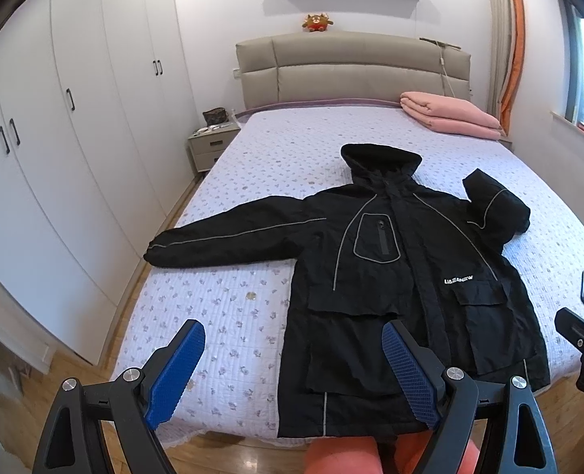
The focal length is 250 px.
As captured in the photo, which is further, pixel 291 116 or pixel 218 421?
pixel 291 116

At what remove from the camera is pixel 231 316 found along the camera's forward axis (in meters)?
0.479

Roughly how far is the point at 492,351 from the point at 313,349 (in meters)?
0.350

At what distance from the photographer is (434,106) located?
119.5 centimetres

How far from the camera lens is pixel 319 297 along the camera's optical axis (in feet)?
1.493

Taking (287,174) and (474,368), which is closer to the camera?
(474,368)

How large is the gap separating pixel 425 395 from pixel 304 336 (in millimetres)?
364

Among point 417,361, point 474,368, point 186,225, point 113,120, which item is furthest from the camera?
point 113,120

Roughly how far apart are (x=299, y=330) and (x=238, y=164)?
31.23 inches

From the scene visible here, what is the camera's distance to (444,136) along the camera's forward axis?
1.179 metres

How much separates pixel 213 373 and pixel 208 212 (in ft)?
1.659

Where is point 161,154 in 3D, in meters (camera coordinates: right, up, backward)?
(-1.004, 0.649, -1.662)

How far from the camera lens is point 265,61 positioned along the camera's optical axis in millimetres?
1633

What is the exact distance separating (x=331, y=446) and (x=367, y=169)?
790mm

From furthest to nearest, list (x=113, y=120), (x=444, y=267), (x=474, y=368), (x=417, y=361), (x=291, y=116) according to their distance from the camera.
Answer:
(x=291, y=116) → (x=113, y=120) → (x=444, y=267) → (x=474, y=368) → (x=417, y=361)

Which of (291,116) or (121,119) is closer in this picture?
(121,119)

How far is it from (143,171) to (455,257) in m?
1.782

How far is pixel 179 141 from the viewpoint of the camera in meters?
1.901

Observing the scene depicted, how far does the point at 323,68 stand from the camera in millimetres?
1616

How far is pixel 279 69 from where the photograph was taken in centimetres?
166.4

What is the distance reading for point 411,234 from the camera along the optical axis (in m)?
0.566

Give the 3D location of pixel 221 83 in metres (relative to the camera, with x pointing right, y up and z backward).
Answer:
(-0.655, 1.448, -1.942)

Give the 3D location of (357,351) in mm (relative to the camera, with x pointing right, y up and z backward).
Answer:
(109, -190, -376)
